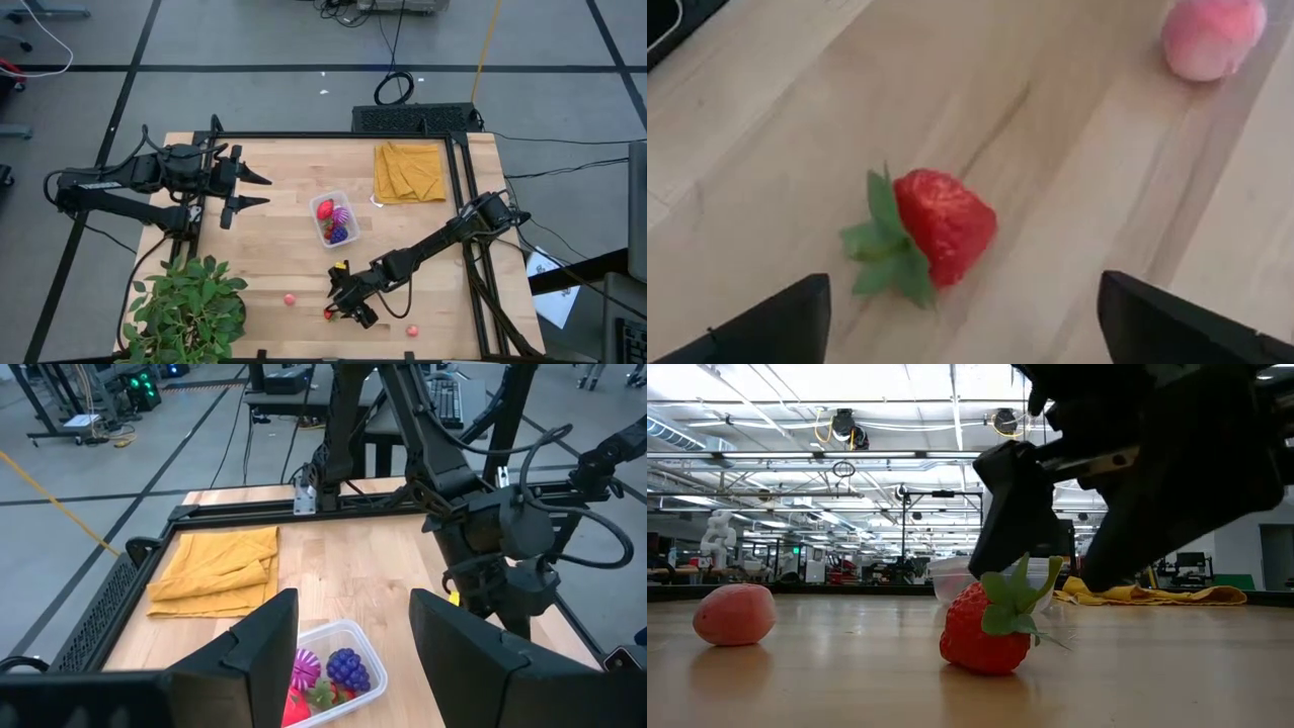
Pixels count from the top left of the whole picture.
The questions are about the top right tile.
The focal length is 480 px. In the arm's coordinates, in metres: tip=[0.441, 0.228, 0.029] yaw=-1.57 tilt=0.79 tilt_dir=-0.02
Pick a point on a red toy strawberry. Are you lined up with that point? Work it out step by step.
Red toy strawberry: at (942, 224)
Spot straight below the gripper: (950, 319)
Offset right in the image ≈ -0.004 m
Offset up in the image ≈ 0.018 m
Image right, in the arm's axes = (cos(yaw), sin(yaw)) = (cos(-1.57), sin(-1.57)) = (0.001, -1.000)
Image up, in the arm's axes = (-sin(yaw), cos(yaw)) = (1.000, 0.001)
Move = offset right × image right + offset up × image up = -0.004 × (0.001, -1.000) + 0.018 × (1.000, 0.001) = (0.018, 0.004) m
Target = tip + move = (0.441, 0.228) + (0.018, 0.004) = (0.459, 0.232) m
Distance to move = √(0.018² + 0.004²) = 0.018 m
Lined up (within 0.02 m)? 0.018 < 0.02, so yes
